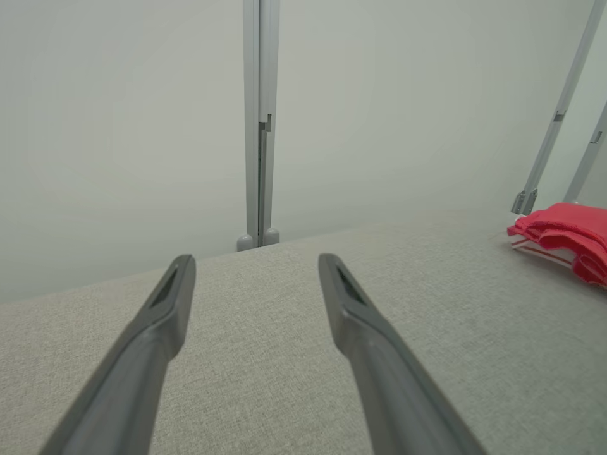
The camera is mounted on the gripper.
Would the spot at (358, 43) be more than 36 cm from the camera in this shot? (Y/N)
Y.
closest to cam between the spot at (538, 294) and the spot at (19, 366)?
The spot at (19, 366).
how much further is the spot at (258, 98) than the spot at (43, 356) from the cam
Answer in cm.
39.2 cm.
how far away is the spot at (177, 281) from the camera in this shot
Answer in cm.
8.2 cm.
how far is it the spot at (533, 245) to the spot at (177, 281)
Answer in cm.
52.1 cm.
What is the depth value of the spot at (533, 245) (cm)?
46.4 cm.
